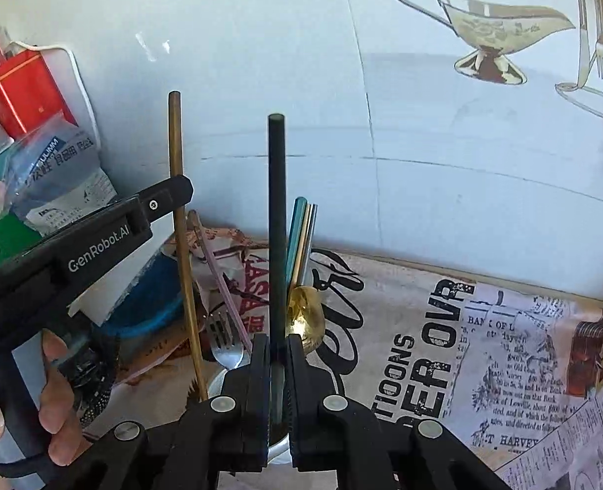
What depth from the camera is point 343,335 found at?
33.4 centimetres

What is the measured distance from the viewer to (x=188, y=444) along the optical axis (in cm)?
5.8

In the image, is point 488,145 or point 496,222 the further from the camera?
point 496,222

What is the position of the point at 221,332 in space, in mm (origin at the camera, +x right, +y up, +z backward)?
(-62, -69, -227)

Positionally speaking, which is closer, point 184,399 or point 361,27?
point 361,27

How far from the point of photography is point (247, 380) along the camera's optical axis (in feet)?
0.294

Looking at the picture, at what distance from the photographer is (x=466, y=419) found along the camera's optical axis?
0.235 meters

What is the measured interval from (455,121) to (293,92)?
0.137m

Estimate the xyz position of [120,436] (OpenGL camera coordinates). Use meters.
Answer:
(-0.045, -0.048, -0.056)

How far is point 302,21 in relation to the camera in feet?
0.620

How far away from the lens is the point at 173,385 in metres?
0.323

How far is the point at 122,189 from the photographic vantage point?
45.0 cm

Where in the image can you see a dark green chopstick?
(276,219)

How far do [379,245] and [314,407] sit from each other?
0.894 ft

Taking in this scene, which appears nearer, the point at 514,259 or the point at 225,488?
the point at 225,488

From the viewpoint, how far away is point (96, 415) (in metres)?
0.270

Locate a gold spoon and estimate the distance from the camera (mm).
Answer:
[305, 308], 207 mm

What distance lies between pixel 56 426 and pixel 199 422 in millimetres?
84

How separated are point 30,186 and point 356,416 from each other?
1.226 feet

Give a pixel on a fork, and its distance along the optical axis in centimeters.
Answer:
(226, 343), 22.5 centimeters
